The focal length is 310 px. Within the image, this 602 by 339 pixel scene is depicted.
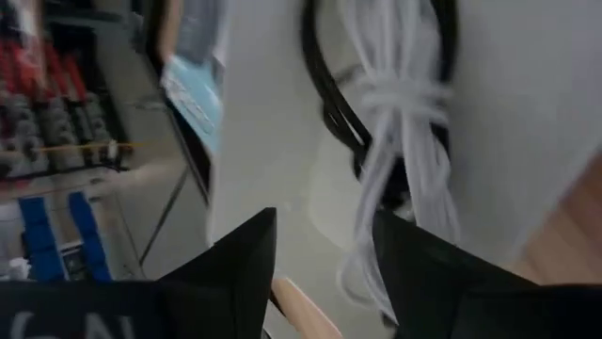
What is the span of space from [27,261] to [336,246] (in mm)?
4729

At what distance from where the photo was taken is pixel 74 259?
3.689m

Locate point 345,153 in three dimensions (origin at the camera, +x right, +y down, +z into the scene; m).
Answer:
(0.028, -0.012, 0.198)

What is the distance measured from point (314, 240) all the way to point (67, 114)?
12.736 feet

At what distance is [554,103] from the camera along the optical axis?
120 mm

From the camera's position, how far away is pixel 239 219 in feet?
0.660

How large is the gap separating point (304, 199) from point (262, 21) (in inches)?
5.01

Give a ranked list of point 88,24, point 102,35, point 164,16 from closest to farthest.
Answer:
point 164,16
point 88,24
point 102,35

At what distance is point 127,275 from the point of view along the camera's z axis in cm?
392.4

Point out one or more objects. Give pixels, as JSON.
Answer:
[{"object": "black cable", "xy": [324, 85]}]

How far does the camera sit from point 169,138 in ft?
8.071

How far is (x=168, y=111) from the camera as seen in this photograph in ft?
1.171

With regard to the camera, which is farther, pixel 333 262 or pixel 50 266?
pixel 50 266

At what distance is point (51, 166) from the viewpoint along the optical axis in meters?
3.022

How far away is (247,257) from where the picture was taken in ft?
0.224

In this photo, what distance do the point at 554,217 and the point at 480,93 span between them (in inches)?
2.44

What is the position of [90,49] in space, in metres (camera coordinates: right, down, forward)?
(-2.325, -1.341, 3.297)

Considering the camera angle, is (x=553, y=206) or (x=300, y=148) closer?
(x=553, y=206)
